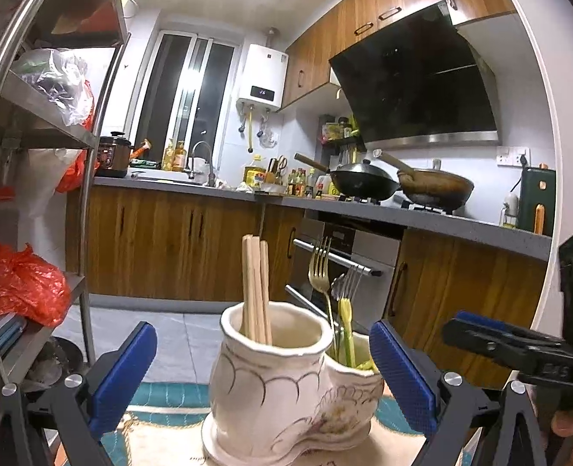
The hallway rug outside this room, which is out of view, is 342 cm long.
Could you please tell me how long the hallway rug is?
342 cm

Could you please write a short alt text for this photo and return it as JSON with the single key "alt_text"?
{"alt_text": "A white ceramic utensil holder in a kitchen with wooden cabinets, seen between two blue pads."}

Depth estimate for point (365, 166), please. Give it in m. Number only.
1.20

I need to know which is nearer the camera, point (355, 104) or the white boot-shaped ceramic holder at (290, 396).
white boot-shaped ceramic holder at (290, 396)

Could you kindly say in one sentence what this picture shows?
It shows a kitchen with wooden cabinets, pans on the worktop and metal shelving, with a white container of forks and sticks in front.

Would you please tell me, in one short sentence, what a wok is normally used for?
A wok is normally used for frying or stir-frying food.

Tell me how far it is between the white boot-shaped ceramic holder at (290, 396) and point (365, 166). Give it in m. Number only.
1.19

